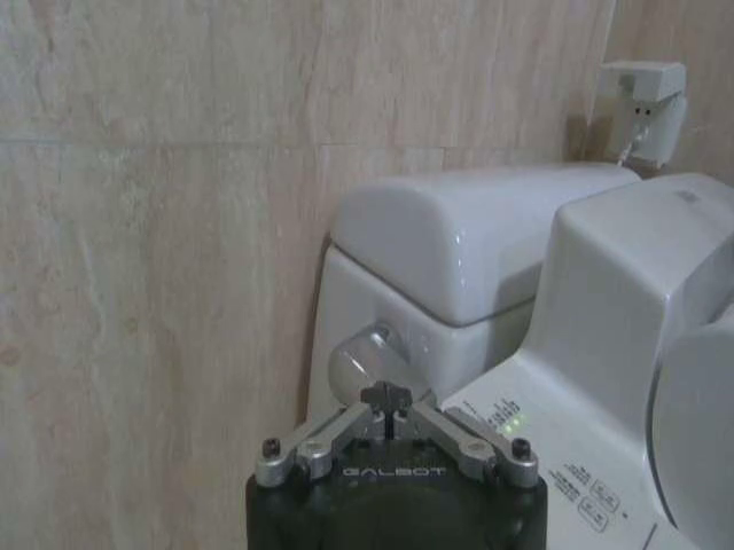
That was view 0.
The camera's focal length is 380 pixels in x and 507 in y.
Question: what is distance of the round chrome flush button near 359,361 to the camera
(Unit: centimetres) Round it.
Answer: Approximately 25 centimetres

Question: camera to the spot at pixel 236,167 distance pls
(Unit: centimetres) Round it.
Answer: Approximately 30 centimetres

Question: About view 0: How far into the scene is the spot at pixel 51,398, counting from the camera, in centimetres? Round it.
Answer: Approximately 25 centimetres

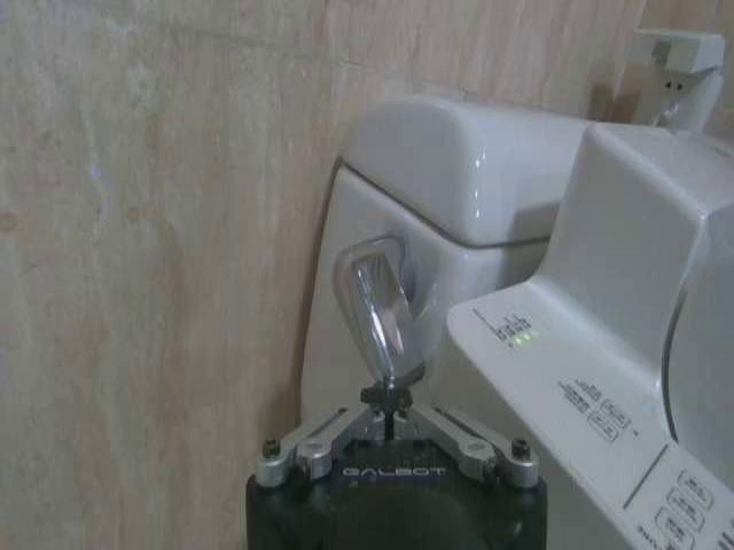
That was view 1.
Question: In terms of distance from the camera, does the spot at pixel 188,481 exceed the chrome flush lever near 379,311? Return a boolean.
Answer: True

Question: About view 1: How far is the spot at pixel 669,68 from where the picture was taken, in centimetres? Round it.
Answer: Approximately 57 centimetres

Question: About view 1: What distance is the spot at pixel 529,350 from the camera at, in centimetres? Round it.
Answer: Approximately 17 centimetres

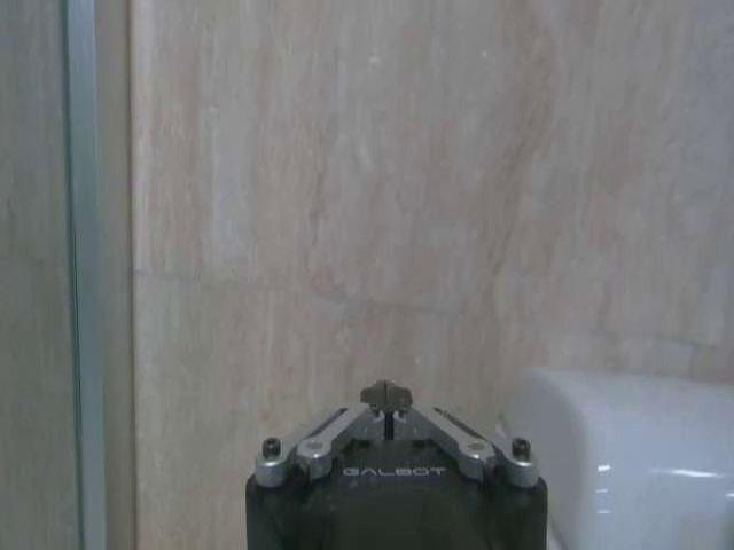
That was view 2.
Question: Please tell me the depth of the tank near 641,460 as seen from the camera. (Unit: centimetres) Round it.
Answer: Approximately 20 centimetres

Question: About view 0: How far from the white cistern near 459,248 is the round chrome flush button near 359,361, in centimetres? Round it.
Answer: Approximately 9 centimetres

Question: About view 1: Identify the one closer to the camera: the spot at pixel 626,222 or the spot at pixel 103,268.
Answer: The spot at pixel 626,222

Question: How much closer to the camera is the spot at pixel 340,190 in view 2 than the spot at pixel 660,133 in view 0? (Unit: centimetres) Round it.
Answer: 30 centimetres

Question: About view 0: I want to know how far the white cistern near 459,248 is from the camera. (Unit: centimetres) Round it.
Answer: Approximately 25 centimetres

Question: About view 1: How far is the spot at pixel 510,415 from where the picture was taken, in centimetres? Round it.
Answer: Approximately 15 centimetres

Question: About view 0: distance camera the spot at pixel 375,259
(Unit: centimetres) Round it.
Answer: Approximately 30 centimetres

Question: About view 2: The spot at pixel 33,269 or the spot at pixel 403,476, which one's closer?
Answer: The spot at pixel 403,476

